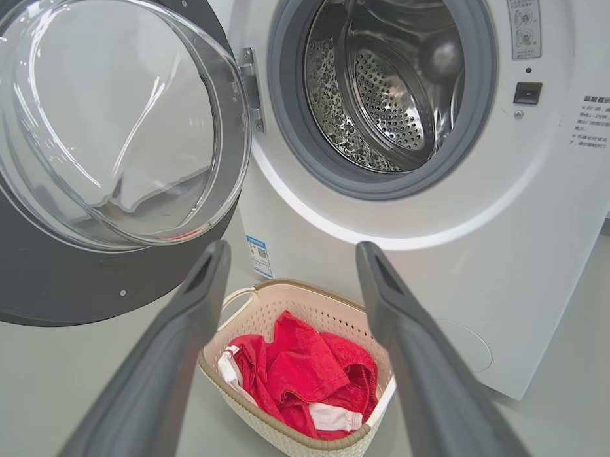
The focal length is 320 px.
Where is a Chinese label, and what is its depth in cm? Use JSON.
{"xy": [596, 119], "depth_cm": 27.9}
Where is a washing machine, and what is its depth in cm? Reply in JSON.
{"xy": [69, 212], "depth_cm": 32.0}
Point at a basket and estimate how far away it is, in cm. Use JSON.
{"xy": [334, 315], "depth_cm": 56.5}
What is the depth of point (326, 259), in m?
0.60
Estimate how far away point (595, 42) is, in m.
0.26
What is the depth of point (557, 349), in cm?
57.2
